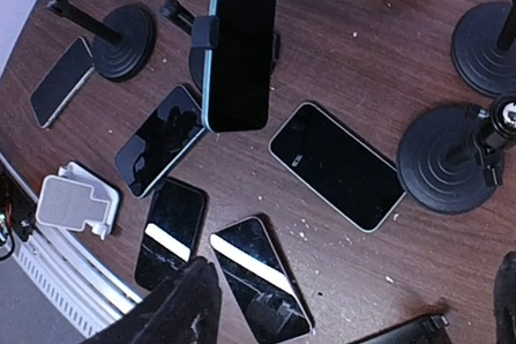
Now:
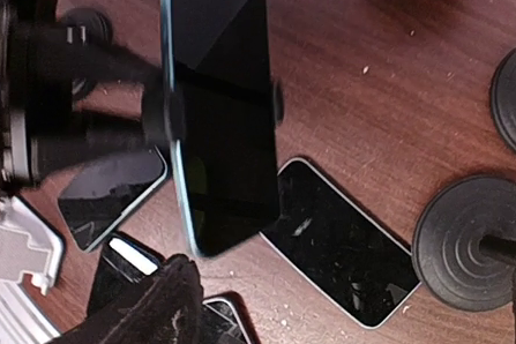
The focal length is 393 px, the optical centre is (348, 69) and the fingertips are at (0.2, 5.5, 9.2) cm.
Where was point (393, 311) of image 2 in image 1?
[385, 216]
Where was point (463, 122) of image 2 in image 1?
[431, 69]
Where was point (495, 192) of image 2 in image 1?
[458, 118]
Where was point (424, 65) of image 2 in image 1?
[399, 28]
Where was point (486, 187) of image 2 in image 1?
[451, 115]
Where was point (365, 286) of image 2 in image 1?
[363, 198]
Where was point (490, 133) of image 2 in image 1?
[452, 75]
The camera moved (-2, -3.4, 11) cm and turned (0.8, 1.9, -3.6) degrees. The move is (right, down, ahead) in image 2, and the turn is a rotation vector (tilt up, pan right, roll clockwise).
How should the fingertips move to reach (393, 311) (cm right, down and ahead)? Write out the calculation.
Match in image 1: (385, 216)
Lens distortion: too large to triangulate
Depth ≈ 26.8 cm
Right of the camera ≈ 3.5 cm
Down from the camera ≈ 19.0 cm
Offset = (right, down, depth) − fingertips = (3.5, 19.0, 26.8) − (0.2, 5.5, 9.2) = (3.3, 13.5, 17.6) cm
Between the fingers? no
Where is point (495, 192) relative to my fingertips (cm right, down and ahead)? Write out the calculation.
Match in image 1: (458, 118)
Lens distortion: too large to triangulate
Depth ≈ 28.1 cm
Right of the camera ≈ 11.5 cm
Down from the camera ≈ 9.5 cm
Offset = (right, down, depth) − fingertips = (11.5, 9.5, 28.1) − (0.2, 5.5, 9.2) = (11.3, 4.0, 18.9) cm
Between the fingers? no
